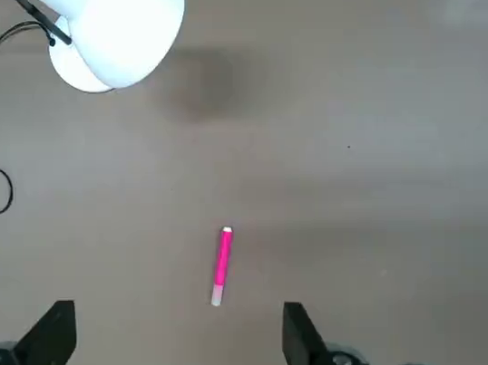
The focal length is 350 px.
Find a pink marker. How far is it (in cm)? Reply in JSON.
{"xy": [221, 265], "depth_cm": 58.1}
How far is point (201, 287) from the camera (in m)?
0.592
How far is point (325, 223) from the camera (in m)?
0.588
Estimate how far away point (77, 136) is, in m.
0.574
